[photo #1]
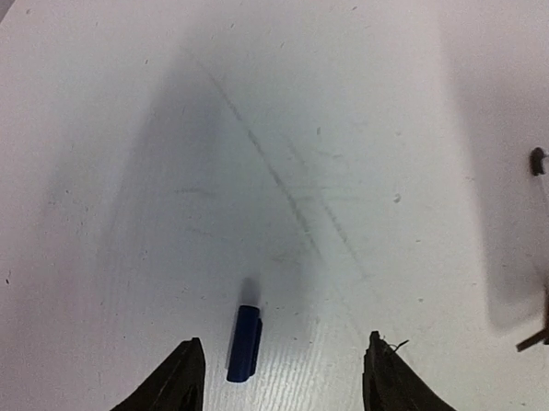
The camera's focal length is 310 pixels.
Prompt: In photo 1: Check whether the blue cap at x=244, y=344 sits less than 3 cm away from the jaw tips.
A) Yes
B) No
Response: B)

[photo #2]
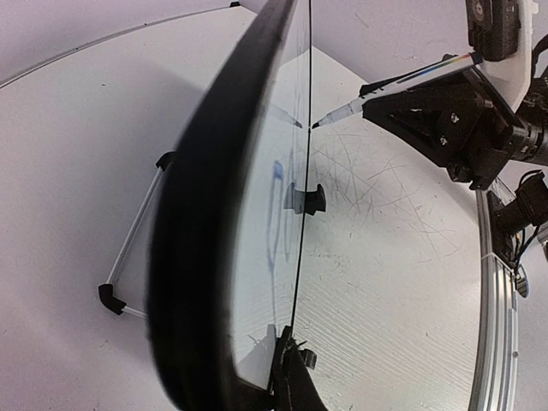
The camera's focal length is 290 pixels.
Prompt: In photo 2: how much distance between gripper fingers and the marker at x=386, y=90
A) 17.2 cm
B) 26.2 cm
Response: A)

